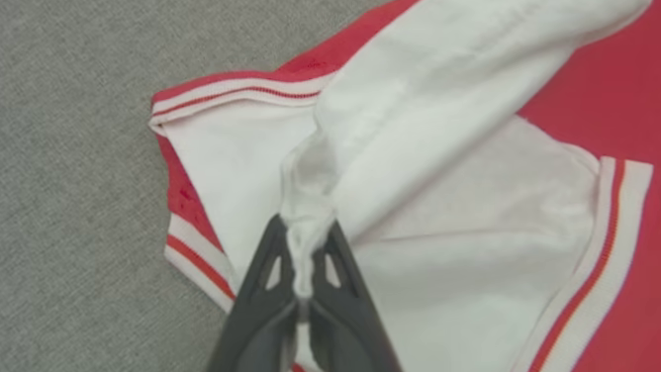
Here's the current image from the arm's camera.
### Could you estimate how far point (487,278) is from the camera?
~170 mm

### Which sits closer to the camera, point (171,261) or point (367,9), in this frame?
Point (171,261)

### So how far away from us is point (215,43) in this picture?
~200 mm

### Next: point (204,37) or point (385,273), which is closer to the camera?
Point (385,273)

